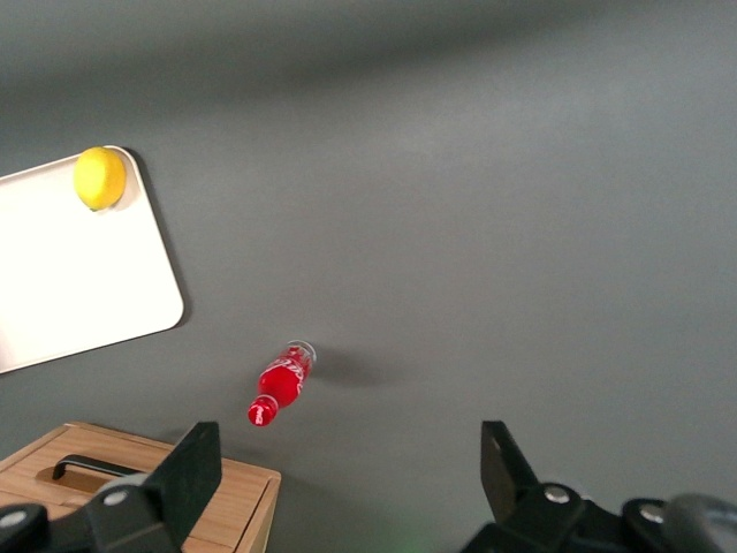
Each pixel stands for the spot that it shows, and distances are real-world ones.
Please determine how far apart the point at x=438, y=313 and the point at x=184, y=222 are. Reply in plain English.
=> roughly 37.9 cm
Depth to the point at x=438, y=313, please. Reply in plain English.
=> About 63.2 cm.
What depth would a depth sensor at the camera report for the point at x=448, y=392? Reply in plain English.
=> Its depth is about 64.8 cm.
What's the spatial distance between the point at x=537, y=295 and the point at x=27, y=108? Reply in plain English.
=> About 75.1 cm apart.
